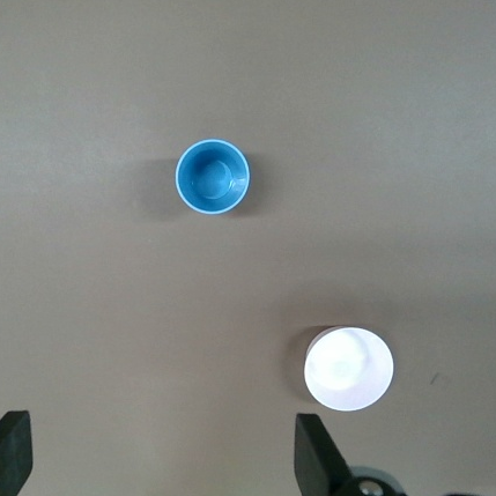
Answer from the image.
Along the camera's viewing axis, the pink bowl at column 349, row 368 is 24.9 in out.
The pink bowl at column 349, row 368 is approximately 4.8 in in width.
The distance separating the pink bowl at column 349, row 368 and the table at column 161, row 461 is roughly 12.3 in.
